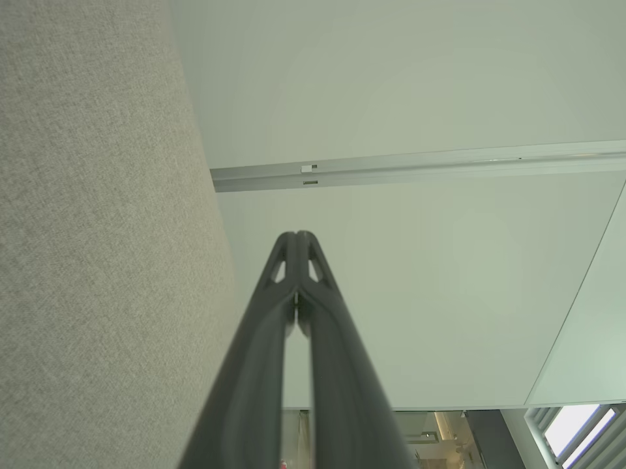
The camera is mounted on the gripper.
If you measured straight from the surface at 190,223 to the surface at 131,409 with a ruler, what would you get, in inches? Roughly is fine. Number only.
7

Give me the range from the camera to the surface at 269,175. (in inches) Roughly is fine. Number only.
29

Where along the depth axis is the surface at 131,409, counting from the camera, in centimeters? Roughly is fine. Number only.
21

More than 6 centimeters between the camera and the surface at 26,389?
yes

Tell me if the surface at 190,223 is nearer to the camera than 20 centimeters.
no

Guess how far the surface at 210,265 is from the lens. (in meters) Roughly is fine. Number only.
0.37

